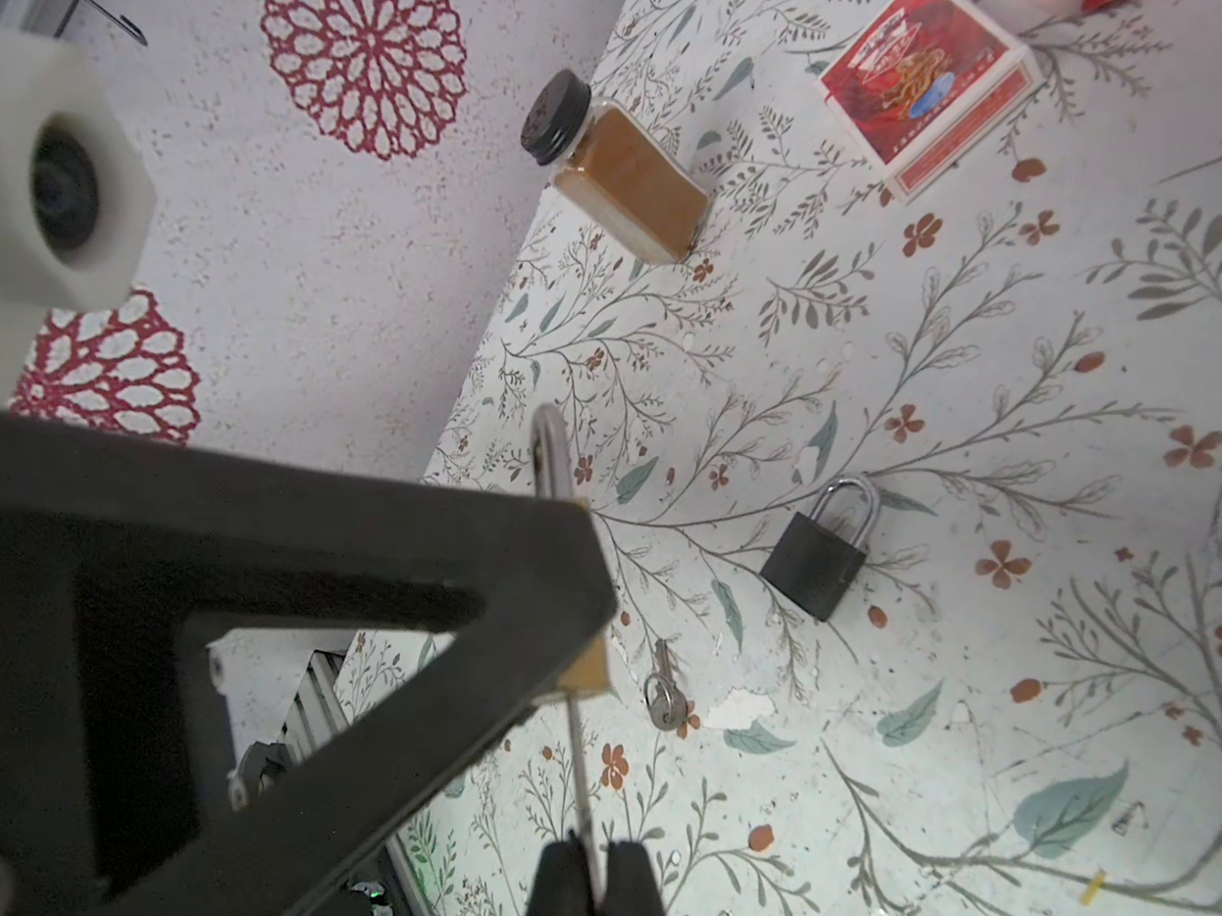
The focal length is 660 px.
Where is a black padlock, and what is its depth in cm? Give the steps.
Position in the image: (810, 568)
Endpoints: (790, 599), (865, 480)
Span in pixels = sqrt((865 - 790)**2 + (599 - 480)**2) = 141 px
Physical span ~ 5.2 cm
Distance = focal length * physical span / span in pixels = 660 * 5.2 / 141 = 24.3 cm
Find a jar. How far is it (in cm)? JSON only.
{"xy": [581, 135], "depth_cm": 33.6}
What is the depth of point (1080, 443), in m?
0.199
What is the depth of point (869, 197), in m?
0.296
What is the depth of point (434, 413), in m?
0.661
